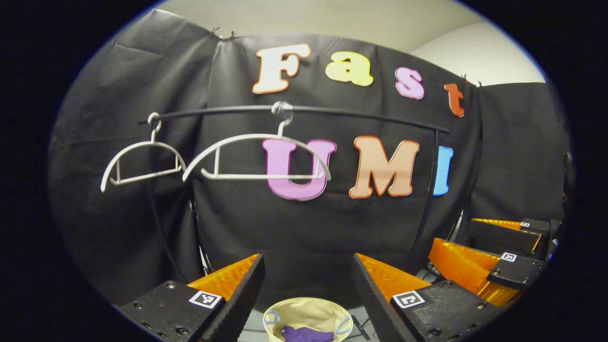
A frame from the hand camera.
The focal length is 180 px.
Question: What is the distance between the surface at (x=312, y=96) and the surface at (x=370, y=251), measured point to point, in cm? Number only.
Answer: 84.3

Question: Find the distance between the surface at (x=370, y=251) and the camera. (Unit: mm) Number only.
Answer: 742

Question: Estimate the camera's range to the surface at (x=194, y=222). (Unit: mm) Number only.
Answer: 689

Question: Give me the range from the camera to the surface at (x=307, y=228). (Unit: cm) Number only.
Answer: 70.8

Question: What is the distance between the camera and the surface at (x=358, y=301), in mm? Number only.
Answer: 757

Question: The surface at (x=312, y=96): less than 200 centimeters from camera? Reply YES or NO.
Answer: YES

